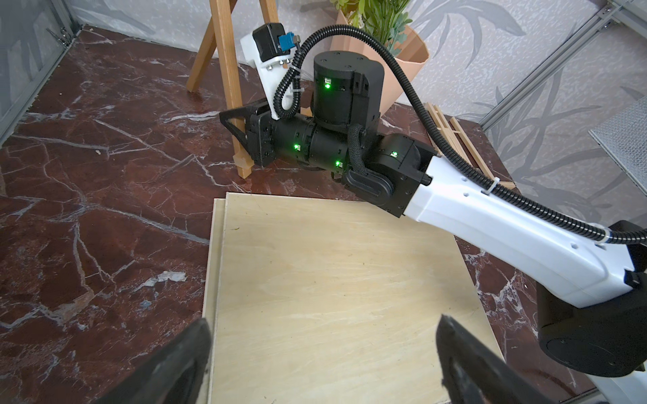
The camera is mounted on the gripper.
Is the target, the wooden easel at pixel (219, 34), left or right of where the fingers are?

left

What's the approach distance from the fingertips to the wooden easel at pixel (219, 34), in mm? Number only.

273

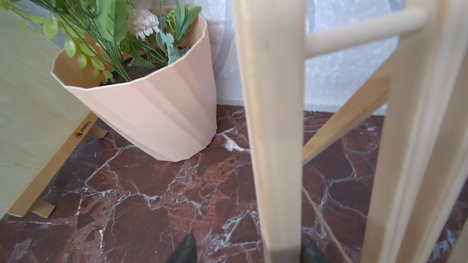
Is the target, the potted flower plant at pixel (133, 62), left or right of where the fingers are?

left

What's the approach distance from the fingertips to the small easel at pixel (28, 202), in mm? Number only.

141

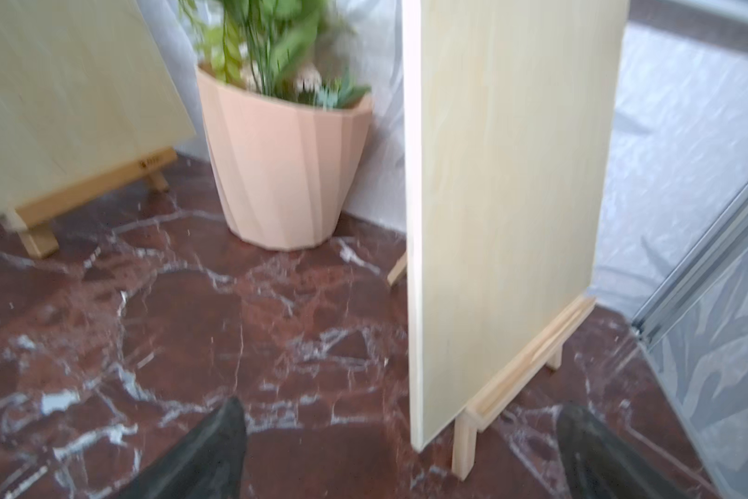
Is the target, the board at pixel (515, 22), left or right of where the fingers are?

right

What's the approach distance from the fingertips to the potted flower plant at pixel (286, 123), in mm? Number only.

258

